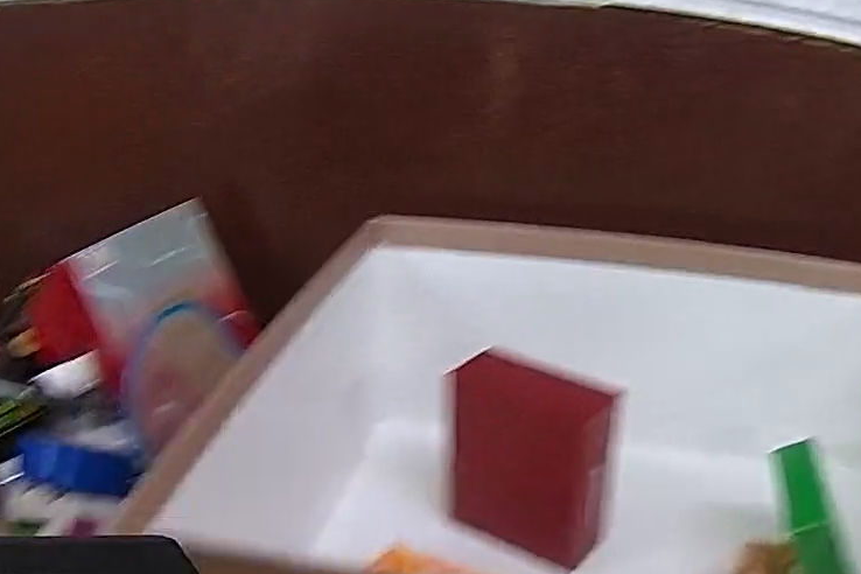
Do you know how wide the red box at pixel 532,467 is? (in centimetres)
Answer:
7.3 centimetres.
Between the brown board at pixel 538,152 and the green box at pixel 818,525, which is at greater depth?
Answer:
The brown board.
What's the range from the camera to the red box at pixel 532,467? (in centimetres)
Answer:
37.3 centimetres.
